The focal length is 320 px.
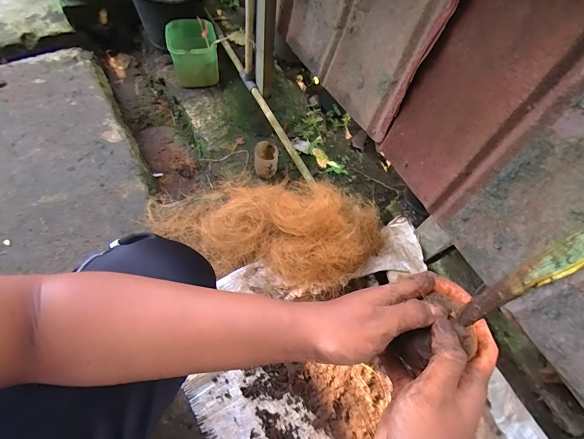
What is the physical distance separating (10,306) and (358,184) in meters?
0.822

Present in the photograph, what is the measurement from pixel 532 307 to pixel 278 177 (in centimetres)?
62.6

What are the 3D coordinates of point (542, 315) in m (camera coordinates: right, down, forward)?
(0.387, 0.148, 0.490)

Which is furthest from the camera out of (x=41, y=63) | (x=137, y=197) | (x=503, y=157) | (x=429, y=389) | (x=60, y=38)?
(x=60, y=38)

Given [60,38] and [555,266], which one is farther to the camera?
[60,38]

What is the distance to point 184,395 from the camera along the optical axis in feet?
2.088

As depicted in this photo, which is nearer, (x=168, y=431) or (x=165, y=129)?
(x=168, y=431)

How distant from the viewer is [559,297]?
0.461 m

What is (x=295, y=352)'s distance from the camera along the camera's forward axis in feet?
0.927

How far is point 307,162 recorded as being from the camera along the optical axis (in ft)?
3.081

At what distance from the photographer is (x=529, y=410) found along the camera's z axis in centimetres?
70.5

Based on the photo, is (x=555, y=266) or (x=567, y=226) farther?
(x=567, y=226)

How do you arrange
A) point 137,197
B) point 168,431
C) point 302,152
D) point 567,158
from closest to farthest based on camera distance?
point 567,158, point 168,431, point 137,197, point 302,152

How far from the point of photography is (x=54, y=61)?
1084mm

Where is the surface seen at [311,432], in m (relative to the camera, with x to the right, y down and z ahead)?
(0.039, 0.430, 0.639)

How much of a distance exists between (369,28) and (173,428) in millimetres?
859

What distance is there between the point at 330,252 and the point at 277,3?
0.614m

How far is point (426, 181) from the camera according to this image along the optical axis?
0.615m

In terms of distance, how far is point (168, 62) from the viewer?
1067mm

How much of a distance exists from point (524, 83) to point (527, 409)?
70.4cm

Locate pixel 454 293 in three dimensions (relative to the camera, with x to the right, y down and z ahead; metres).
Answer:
(0.153, 0.070, 0.299)

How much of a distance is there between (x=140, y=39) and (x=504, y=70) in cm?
120.1

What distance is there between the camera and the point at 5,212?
31.63 inches
